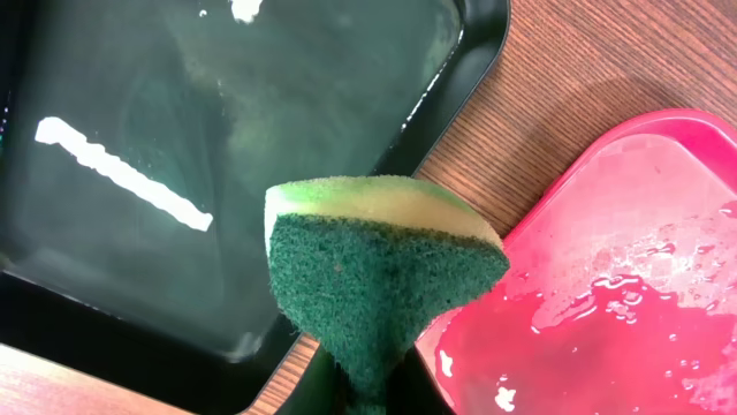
the camera and the spot at pixel <650, 136> less than 0.1 meters apart? True or false? -> false
Hey, which is nearer the camera, the spot at pixel <583, 272> or the spot at pixel <187, 90>? -> the spot at pixel <187, 90>
For the log: distance between the spot at pixel <295, 62> and the spot at pixel <650, 136> (m)? -> 0.19 meters
Looking at this photo, what's the depth of the spot at pixel <632, 70> (m)? -> 0.18 meters
